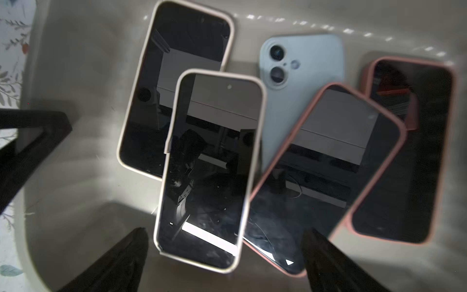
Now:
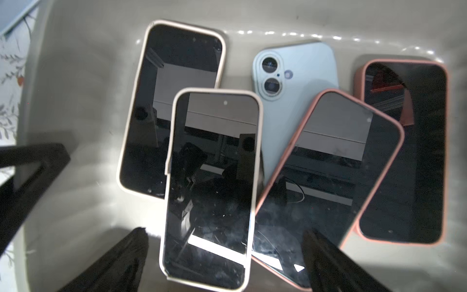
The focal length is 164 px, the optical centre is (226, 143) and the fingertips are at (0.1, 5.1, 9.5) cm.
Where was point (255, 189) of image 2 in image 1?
[251, 176]
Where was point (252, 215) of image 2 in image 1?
[246, 200]
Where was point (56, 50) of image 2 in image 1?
[63, 17]
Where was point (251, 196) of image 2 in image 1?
[246, 182]
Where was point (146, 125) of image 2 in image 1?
[149, 107]
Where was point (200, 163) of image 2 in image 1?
[199, 151]
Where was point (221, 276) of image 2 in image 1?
[212, 255]
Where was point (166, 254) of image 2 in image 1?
[160, 230]
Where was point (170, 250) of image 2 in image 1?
[164, 227]
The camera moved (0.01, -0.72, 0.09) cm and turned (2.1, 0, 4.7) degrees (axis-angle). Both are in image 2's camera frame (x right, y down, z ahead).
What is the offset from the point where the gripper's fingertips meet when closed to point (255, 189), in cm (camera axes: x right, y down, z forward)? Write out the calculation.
In image 1: (251, 176)
Lens distortion: small, but non-square pixels can throw off triangulation
Estimated depth ≈ 13.3 cm
Right of the camera ≈ 2.4 cm
Down from the camera ≈ 3.5 cm
Offset = (right, down, depth) - fingertips = (2.4, 3.5, 13.3) - (0.1, 5.1, 9.5) = (2.3, -1.6, 3.8) cm
Between the fingers? no
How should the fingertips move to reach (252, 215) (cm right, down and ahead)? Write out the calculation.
In image 1: (246, 200)
Lens distortion: small
Corrected for the turn = (246, 200) rotated by (-2.1, 0, -4.7) degrees = (251, 205)
Shift in y = 205 - 215 = -10 px
Pixels from centre = 205 - 143 = 62 px
Depth = (focal length * move down - pixels from centre * move ahead) / shift = (164 * (-0.72) - 62 * 0.09) / (-10) = (-118.08 - 5.58) / (-10) = -123.66 / (-10) = 12.4 cm
Right of the camera ≈ 2.0 cm
Down from the camera ≈ 5.1 cm
Offset = (right, down, depth) - fingertips = (2.0, 5.1, 12.4) - (0.1, 5.1, 9.5) = (1.9, 0.0, 2.9) cm
Between the fingers? no
